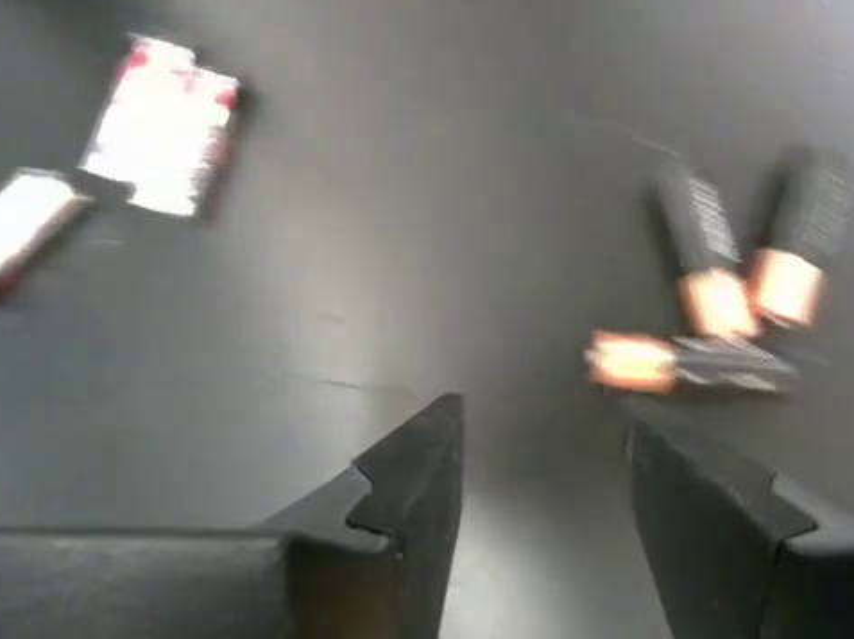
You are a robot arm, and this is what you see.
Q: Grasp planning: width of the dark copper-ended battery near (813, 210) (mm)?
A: 20
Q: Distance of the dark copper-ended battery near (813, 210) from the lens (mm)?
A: 159
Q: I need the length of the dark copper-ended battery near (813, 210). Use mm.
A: 49
